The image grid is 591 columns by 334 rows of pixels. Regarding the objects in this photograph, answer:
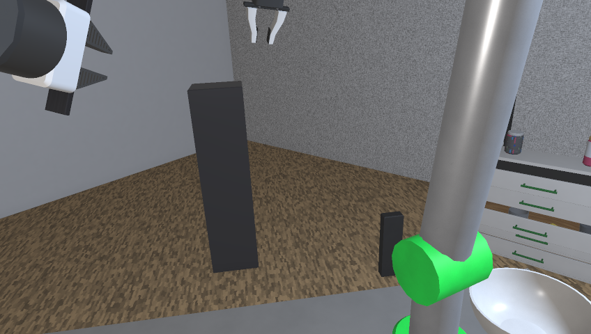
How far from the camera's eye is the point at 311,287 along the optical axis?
201.6 cm

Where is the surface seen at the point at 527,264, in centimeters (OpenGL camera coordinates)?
(127.2, -53.8, -211.5)

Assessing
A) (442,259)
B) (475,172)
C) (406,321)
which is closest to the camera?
(475,172)

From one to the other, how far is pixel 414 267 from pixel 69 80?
1.247ft

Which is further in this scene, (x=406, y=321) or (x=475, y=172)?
(x=406, y=321)

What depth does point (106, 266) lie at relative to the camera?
226.2 centimetres

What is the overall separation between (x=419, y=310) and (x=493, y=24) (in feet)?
1.022

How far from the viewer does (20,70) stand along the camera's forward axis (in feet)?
0.945

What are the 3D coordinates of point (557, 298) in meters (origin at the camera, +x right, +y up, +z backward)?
(0.361, -0.182, -0.531)

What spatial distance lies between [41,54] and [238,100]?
5.163 ft

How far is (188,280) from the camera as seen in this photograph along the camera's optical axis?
6.935 feet

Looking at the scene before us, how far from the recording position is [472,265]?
1.328 feet

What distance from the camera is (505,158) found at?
2025 mm

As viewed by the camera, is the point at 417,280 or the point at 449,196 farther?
the point at 417,280

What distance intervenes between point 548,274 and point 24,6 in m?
2.425

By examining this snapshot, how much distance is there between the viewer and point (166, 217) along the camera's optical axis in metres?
2.808

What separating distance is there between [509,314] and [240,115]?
59.45 inches

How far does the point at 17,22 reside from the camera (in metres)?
0.253

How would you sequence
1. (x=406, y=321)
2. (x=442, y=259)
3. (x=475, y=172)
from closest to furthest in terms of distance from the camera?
1. (x=475, y=172)
2. (x=442, y=259)
3. (x=406, y=321)

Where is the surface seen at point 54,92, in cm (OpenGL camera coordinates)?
(-21.8, 6.8, -34.7)

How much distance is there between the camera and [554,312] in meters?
0.528

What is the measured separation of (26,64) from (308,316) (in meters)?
0.463

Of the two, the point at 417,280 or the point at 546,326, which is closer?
the point at 417,280
